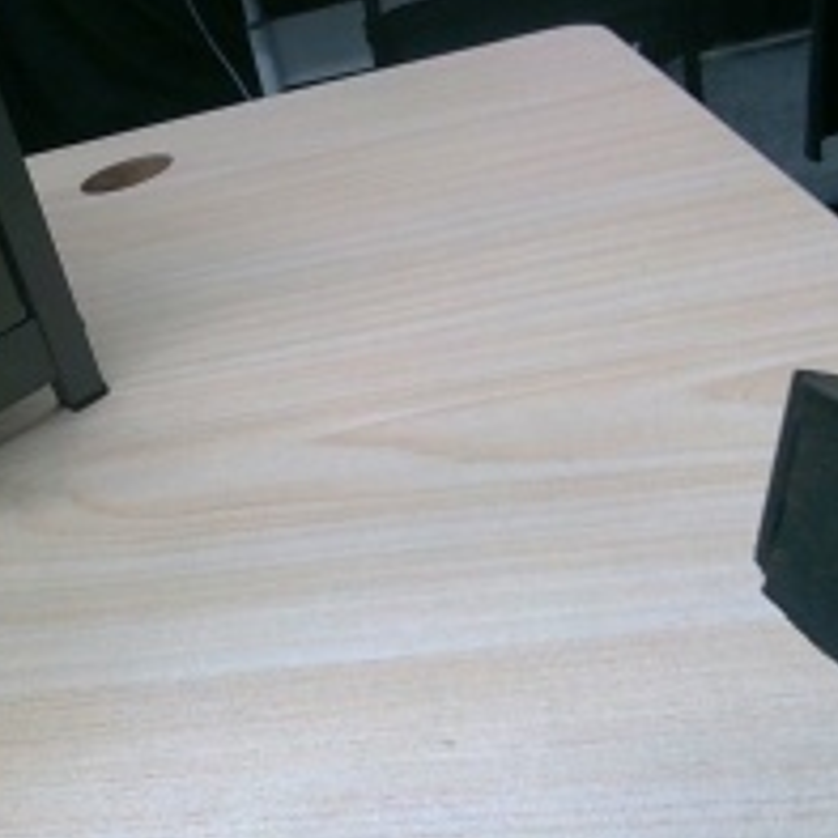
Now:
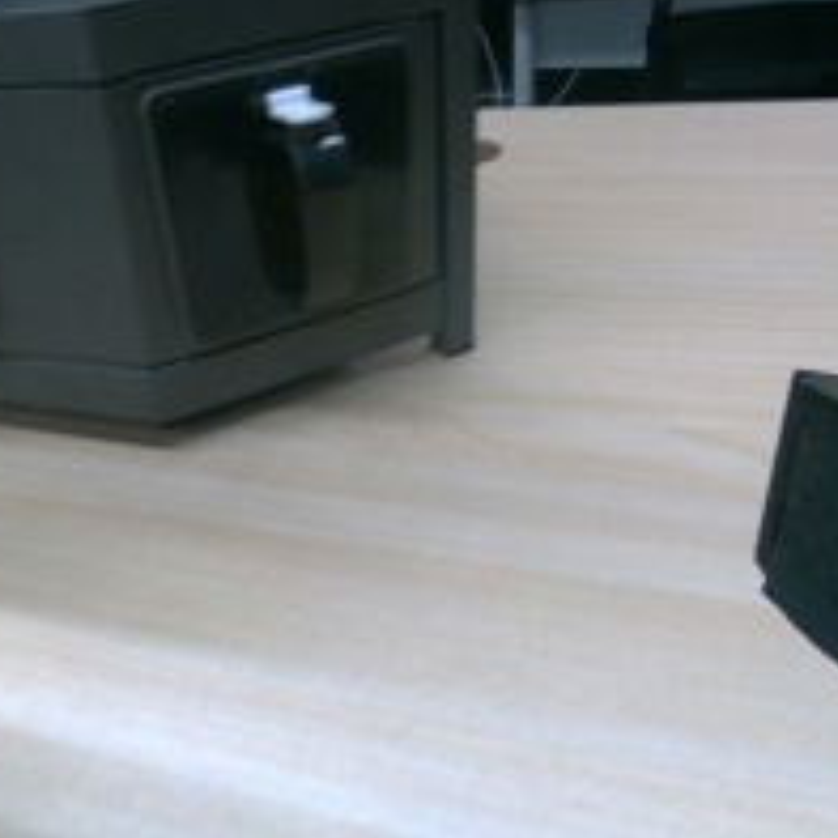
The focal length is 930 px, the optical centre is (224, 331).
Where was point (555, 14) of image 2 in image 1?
[286, 33]
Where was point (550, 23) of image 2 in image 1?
[285, 42]
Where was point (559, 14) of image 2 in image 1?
[290, 32]
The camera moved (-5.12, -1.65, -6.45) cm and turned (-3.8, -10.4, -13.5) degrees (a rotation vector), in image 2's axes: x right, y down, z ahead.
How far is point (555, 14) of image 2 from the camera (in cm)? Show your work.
In image 1: (286, 33)
Lens distortion: small
With the camera's turn undone = (286, 33) rotated by (3.8, 10.4, 13.5) degrees = (542, -4)
Parallax in y = -4 − 14 = -18 px
Pixels from centre = -4 − 331 = -335 px
Depth = (focal length × move down − pixels from centre × move ahead) / parallax = (930 × (-1.65) − (-335) × (-6.45)) / (-18) = (-1534.5 − 2160.75) / (-18) = -3695.25 / (-18) = 205.3 cm
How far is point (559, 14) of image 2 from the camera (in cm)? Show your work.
In image 1: (290, 32)
Lens distortion: small
With the camera's turn undone = (290, 32) rotated by (3.8, 10.4, 13.5) degrees = (547, -4)
Parallax in y = -4 − 14 = -18 px
Pixels from centre = -4 − 331 = -335 px
Depth = (focal length × move down − pixels from centre × move ahead) / parallax = (930 × (-1.65) − (-335) × (-6.45)) / (-18) = (-1534.5 − 2160.75) / (-18) = -3695.25 / (-18) = 205.3 cm
